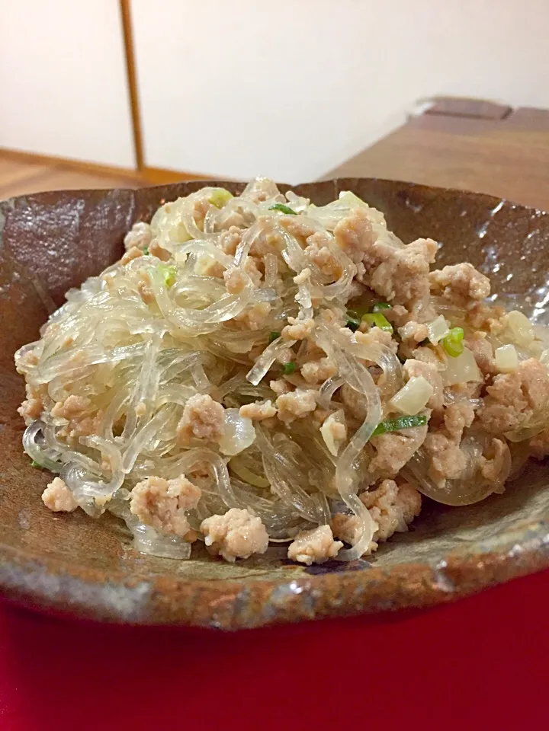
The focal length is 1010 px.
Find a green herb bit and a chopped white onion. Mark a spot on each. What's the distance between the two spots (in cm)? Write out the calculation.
Green herb bit: at (399, 424), depth ~ 30.9 cm
Chopped white onion: at (235, 433), depth ~ 30.8 cm
Gap across the image ~ 5.0 cm
Depth gap = 30.9 - 30.8 = 0.1 cm
Total distance = sqrt(gap across the image**2 + depth gap**2) = sqrt(5.0**2 + 0.1**2) = 5.0 cm
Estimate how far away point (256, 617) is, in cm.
24.6
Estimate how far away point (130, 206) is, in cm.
45.4
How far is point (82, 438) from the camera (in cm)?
32.7
